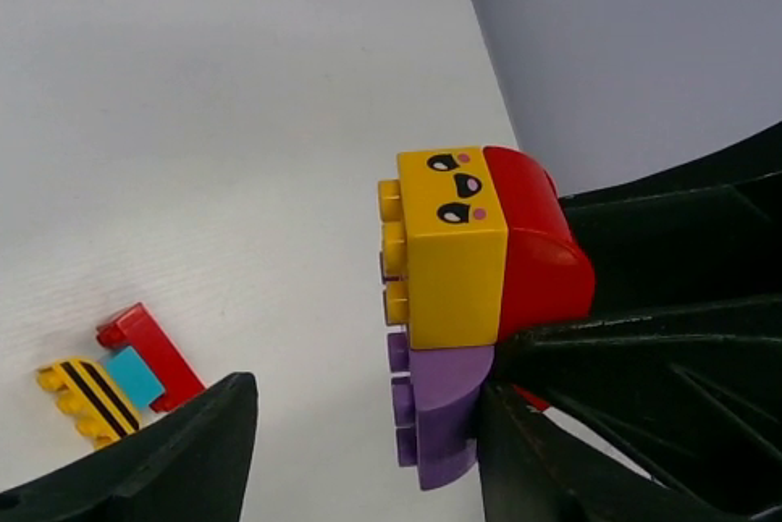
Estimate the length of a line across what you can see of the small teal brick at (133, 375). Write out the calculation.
Physical size ≈ 3.2 cm
Edge pixels: (115, 354), (153, 400)
Size in the image = √((153 − 115)² + (400 − 354)²) = 60 px
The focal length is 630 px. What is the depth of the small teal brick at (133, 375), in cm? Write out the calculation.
Distance = focal length × physical size / size in the image = 630 × 3.2 / 60 = 33.6 cm
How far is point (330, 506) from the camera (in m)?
0.446
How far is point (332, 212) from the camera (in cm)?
48.5
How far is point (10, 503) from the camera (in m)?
0.074
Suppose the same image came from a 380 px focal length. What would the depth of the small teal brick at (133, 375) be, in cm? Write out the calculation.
Distance = focal length × physical size / size in the image = 380 × 3.2 / 60 = 20.3 cm
